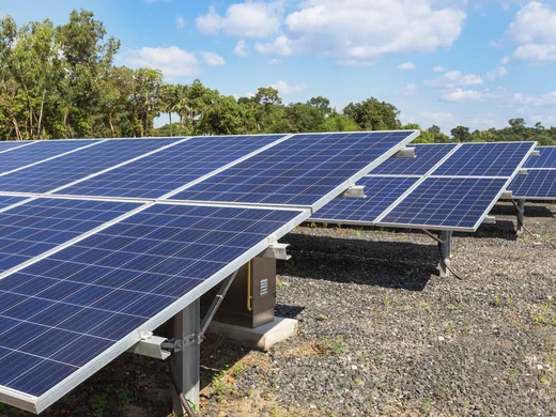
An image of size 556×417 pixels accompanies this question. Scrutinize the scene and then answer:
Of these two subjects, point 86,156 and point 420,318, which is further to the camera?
point 86,156

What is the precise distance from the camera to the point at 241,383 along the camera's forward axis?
824 centimetres

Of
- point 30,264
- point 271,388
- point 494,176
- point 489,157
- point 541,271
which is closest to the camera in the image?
point 30,264

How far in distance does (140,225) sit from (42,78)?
5047 centimetres

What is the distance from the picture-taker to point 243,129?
69.6 metres

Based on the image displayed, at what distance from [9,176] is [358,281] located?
9.02m

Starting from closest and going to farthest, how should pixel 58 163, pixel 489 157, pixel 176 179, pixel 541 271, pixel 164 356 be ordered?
pixel 164 356
pixel 176 179
pixel 58 163
pixel 541 271
pixel 489 157

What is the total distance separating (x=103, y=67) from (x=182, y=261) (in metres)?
65.5

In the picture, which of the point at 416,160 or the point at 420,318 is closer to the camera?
the point at 420,318

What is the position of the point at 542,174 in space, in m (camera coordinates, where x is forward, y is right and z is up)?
(27.14, 13.29, 1.69)

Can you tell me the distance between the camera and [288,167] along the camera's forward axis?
963cm

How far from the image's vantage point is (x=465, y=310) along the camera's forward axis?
11.9 metres

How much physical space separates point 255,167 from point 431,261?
8.41 metres

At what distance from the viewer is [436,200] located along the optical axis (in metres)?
16.8

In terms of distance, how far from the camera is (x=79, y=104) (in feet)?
183

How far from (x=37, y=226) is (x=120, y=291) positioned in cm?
308

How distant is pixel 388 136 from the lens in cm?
1046

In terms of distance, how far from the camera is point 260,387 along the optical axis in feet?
26.7

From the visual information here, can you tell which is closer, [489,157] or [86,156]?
[86,156]

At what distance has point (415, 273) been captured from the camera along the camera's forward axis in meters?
15.0

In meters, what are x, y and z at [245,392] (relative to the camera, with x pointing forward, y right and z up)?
(7.97, -0.49, -2.76)

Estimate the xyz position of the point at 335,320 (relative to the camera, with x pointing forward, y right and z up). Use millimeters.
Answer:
(11171, 1194, -2338)

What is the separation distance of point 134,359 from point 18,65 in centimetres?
5193
